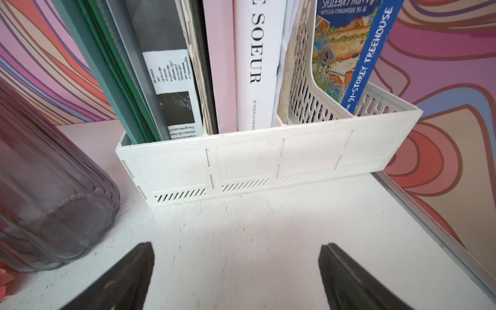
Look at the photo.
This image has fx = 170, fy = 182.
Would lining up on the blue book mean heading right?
yes
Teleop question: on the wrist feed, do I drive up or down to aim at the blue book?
up
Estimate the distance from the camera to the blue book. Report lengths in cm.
20.6 centimeters
